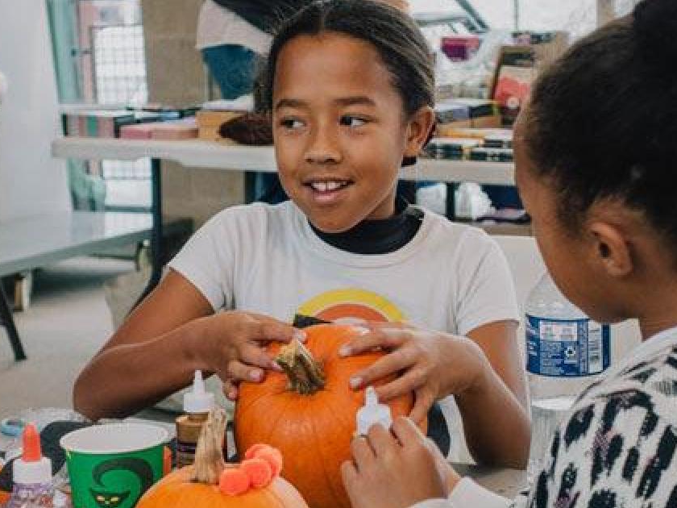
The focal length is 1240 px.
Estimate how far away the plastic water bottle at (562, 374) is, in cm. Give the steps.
Endpoints: (538, 281), (537, 466)
Actual size ≈ 21.4 cm
Size in pixels = √((538 - 537)² + (466 - 281)²) = 185 px
Distance = focal length × actual size / size in pixels = 1240 × 21.4 / 185 = 143.4 cm
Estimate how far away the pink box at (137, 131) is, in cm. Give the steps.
Endpoints: (119, 131), (152, 131)
Actual size ≈ 11.0 cm
Size in pixels = 152 - 119 = 33 px
Distance = focal length × actual size / size in pixels = 1240 × 11.0 / 33 = 413.3 cm
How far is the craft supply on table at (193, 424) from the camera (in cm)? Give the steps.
Endpoints: (199, 371), (176, 467)
Actual size ≈ 8.7 cm
Size in pixels = √((199 - 176)² + (467 - 371)²) = 99 px
Distance = focal length × actual size / size in pixels = 1240 × 8.7 / 99 = 109.0 cm
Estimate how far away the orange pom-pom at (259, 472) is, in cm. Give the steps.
Endpoints: (241, 470), (275, 470)
Actual size ≈ 2.6 cm
Size in pixels = 275 - 241 = 34 px
Distance = focal length × actual size / size in pixels = 1240 × 2.6 / 34 = 94.8 cm
